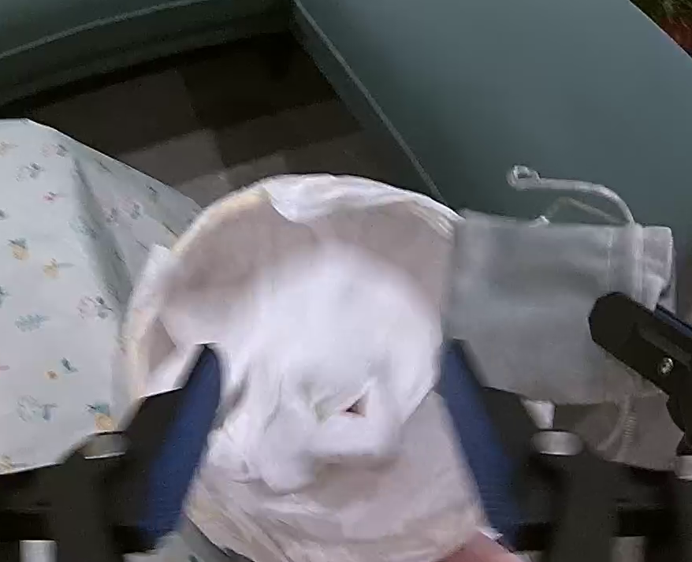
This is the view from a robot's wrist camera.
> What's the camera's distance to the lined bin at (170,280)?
10.5 inches
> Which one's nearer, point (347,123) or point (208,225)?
point (208,225)
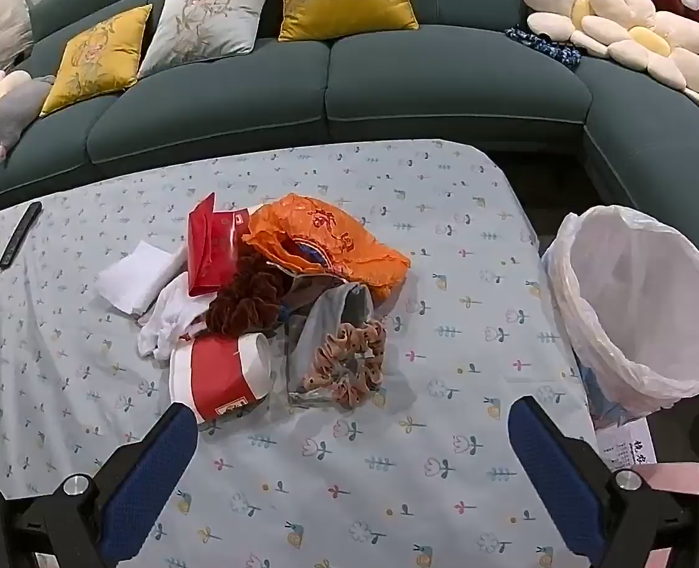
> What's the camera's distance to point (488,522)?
9.1 inches
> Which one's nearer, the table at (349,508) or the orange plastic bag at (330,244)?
the table
